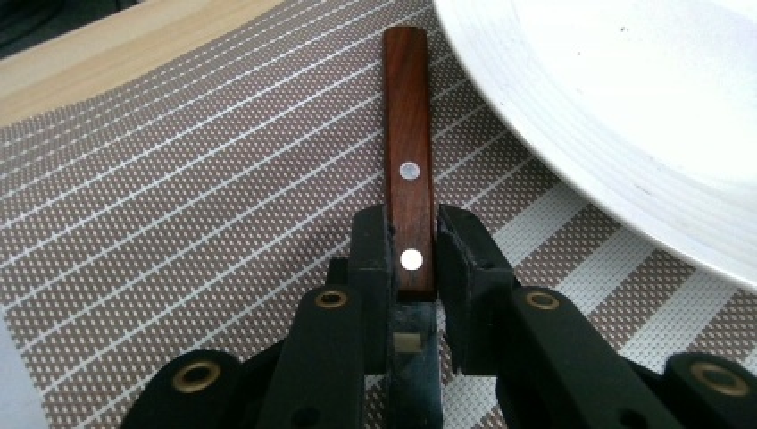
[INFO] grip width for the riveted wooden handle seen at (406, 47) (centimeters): 1.2
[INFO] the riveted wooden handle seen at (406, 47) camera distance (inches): 5.0
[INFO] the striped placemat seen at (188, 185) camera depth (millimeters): 120
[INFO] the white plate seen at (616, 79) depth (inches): 5.3
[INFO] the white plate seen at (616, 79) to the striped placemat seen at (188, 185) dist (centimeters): 14.9
